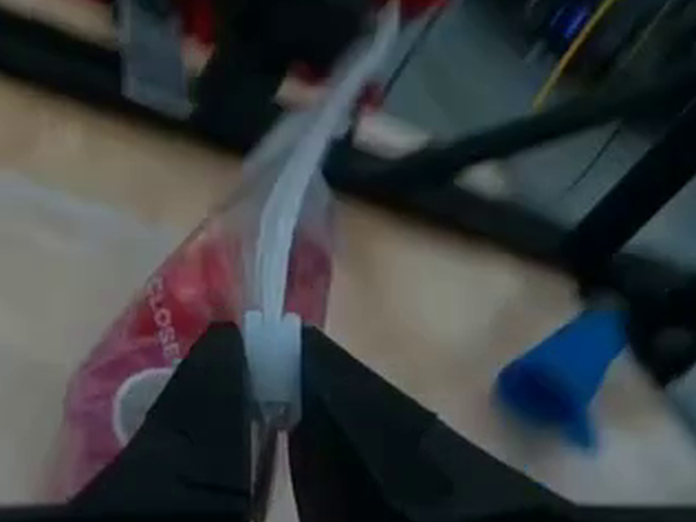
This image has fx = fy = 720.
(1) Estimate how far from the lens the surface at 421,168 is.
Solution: It's 583 millimetres away.
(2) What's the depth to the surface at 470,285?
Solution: Estimated at 578 millimetres.
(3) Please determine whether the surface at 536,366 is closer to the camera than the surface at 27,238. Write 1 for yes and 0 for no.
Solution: 0
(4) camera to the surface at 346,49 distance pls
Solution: Estimated at 479 millimetres.
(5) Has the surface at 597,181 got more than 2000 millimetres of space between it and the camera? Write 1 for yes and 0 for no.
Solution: 1
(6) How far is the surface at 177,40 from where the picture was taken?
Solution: Close to 567 millimetres.
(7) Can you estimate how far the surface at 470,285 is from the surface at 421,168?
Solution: My estimate is 98 millimetres.
